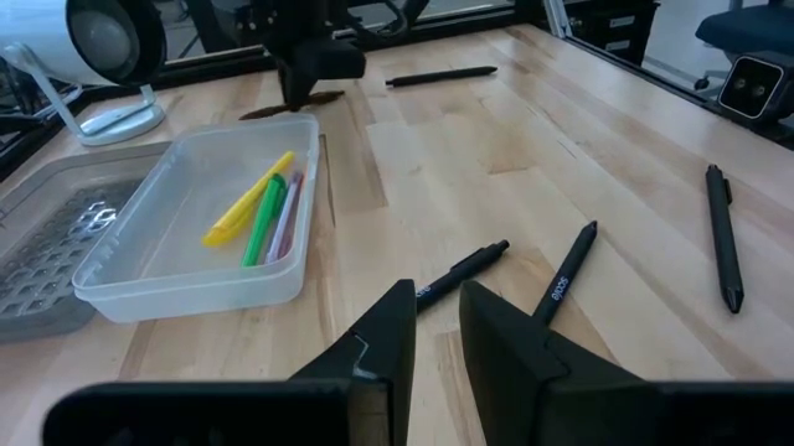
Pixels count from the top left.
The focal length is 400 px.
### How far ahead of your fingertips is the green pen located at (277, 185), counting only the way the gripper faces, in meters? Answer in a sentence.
Counting only the direction the gripper points, the green pen located at (277, 185) is ahead of the jaw tips by 0.246 m.

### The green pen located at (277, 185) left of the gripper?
Yep.

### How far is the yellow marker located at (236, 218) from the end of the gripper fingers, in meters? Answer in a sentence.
The straight-line distance between the gripper tips and the yellow marker located at (236, 218) is 0.257 m.

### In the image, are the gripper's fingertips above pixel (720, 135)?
Nope.

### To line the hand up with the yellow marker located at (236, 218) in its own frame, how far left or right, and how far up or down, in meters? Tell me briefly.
Move 0.143 m left and 0.048 m down.

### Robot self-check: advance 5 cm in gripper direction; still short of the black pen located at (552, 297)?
Yep.

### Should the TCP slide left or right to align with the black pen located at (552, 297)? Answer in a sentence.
For alignment with the black pen located at (552, 297), the direction of travel is right.

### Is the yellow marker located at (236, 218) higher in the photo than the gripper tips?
Yep.

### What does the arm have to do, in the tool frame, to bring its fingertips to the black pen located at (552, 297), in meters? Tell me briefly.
Shift 0.079 m right, 0.064 m down and 0.110 m forward.

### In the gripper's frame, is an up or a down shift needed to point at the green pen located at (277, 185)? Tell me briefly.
Move down.

